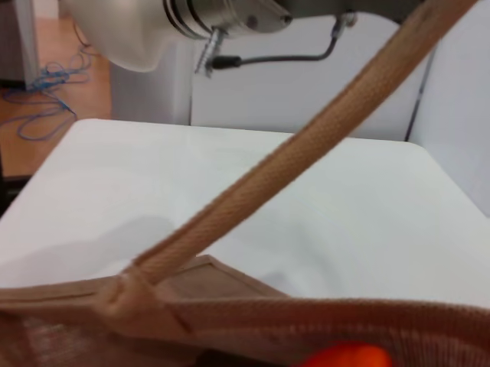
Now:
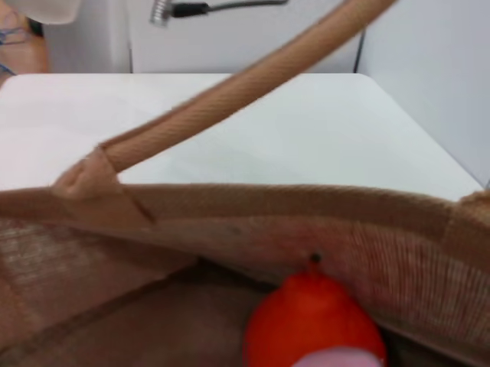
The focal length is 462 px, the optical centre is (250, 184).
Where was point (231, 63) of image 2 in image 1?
[284, 121]
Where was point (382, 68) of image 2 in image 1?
[434, 139]
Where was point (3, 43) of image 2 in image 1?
[65, 82]
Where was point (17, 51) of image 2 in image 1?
[78, 90]
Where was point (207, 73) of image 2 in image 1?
[260, 129]
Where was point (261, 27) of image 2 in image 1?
[317, 90]
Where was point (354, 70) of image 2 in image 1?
[406, 137]
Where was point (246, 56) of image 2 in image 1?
[299, 116]
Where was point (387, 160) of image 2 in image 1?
[438, 234]
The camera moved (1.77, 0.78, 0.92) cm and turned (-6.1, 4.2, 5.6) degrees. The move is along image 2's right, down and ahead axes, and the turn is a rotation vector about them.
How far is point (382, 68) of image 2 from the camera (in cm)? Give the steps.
Same point in image 1: (434, 139)
Lens distortion: small
Without the rotation = (434, 139) rotated by (6.1, -4.2, -5.6) degrees = (391, 74)
Disparity in x = 391 - 382 = 9 px, too small to triangulate
Depth by eye ≈ 76.0 cm
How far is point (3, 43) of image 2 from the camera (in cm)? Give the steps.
Same point in image 1: (65, 82)
Lens distortion: small
Without the rotation = (65, 82) rotated by (6.1, -4.2, -5.6) degrees = (6, 46)
Disparity in x = 6 - 3 = 3 px, too small to triangulate
Depth by eye ≈ 261.9 cm
